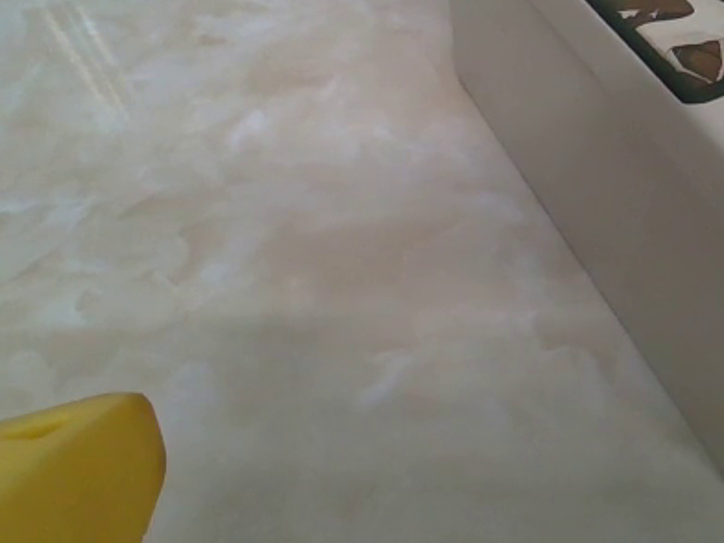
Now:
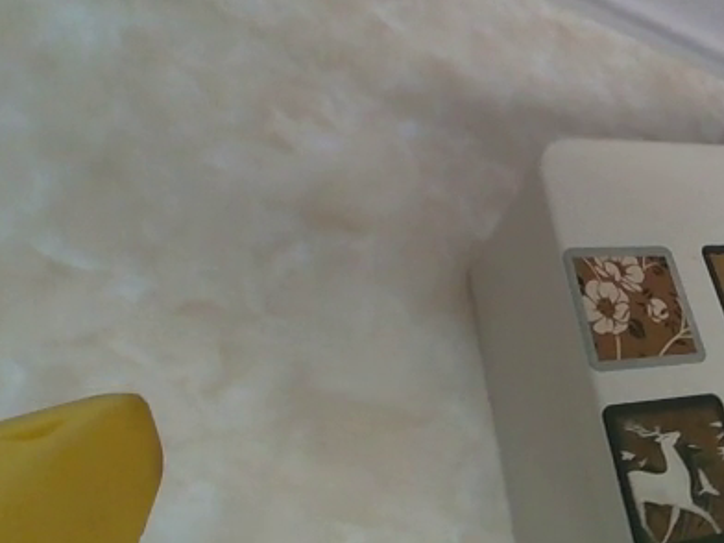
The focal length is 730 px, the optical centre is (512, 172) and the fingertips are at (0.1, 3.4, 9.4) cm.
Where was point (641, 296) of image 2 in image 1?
out of view
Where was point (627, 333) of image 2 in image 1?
out of view
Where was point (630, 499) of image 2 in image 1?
[649, 51]
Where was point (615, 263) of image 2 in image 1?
out of view
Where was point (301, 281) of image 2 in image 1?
[264, 143]
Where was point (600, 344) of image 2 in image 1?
out of view
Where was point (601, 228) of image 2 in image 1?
out of view
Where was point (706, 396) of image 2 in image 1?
out of view
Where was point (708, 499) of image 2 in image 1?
out of view
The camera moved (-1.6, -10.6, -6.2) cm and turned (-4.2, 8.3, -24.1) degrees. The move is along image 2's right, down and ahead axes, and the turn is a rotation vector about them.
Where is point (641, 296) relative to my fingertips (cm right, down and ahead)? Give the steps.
Same point in image 1: out of view, so can't triangulate
Estimated depth ≈ 22.3 cm
Right of the camera = (x - centre x) · depth / focal length = (641 - 512) · 22.3 / 730 = 3.9 cm
Down from the camera = (y - centre y) · depth / focal length = (296 - 172) · 22.3 / 730 = 3.8 cm
From the fingertips = (right, down, depth) - fingertips = (3.9, 3.8, 22.3) - (0.1, 3.4, 9.4) = (3.8, 0.4, 12.9) cm
If I closed now, would that point be between the fingertips? no
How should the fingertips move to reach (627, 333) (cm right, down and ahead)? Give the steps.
Same point in image 1: out of view, so can't triangulate
Estimated depth ≈ 21.3 cm
Right of the camera = (x - centre x) · depth / focal length = (627 - 512) · 21.3 / 730 = 3.4 cm
Down from the camera = (y - centre y) · depth / focal length = (333 - 172) · 21.3 / 730 = 4.7 cm
From the fingertips = (right, down, depth) - fingertips = (3.4, 4.7, 21.3) - (0.1, 3.4, 9.4) = (3.3, 1.3, 11.9) cm
If I closed now, would that point be between the fingertips? no
